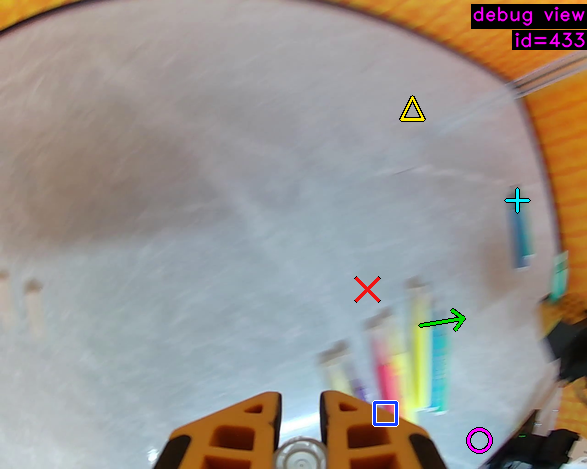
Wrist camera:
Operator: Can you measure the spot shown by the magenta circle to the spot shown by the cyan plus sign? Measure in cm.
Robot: 39.0cm
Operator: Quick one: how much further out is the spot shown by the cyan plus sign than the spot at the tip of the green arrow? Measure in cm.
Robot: 8.7cm
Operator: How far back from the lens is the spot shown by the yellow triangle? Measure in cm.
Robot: 32.1cm
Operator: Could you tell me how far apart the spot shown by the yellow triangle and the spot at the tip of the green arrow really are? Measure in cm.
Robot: 25.6cm
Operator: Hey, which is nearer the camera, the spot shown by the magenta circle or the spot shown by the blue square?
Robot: the spot shown by the blue square
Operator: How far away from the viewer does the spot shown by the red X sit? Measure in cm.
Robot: 26.6cm
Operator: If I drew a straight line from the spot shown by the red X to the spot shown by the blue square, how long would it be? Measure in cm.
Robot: 19.9cm
